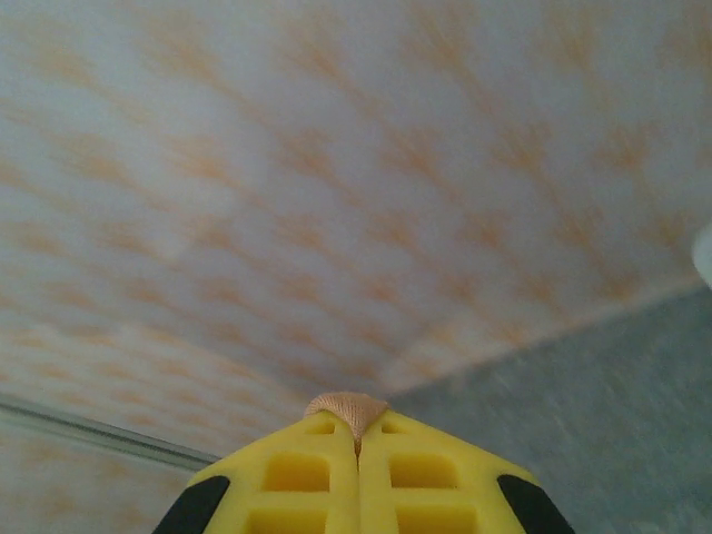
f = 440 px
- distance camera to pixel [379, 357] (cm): 63.0
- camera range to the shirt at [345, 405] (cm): 8.4
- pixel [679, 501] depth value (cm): 40.4
